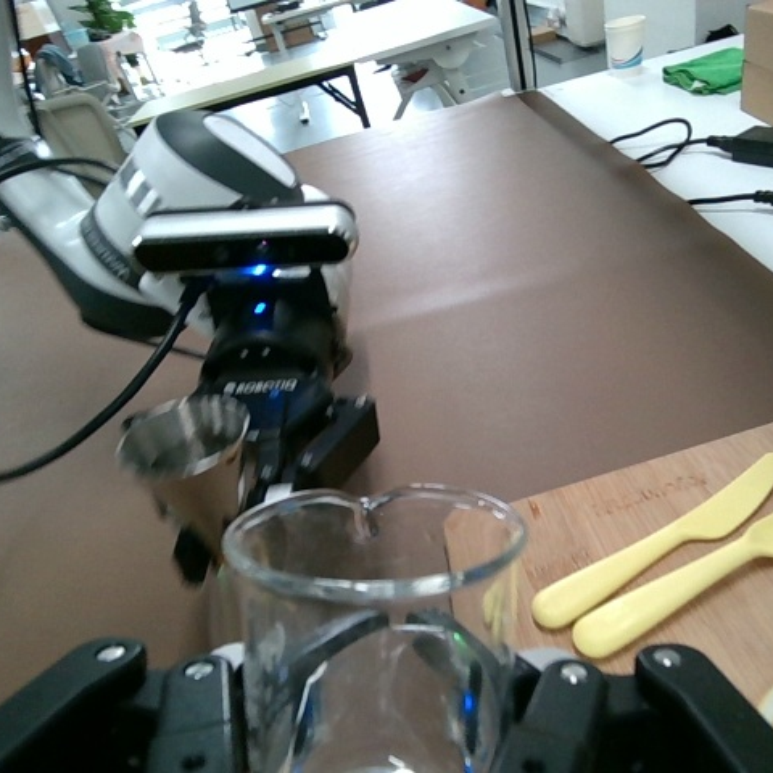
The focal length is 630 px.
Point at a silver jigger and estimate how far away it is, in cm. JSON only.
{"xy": [179, 446], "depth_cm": 23.5}
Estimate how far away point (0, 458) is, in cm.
57.9
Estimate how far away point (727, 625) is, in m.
0.293
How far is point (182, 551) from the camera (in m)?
0.278
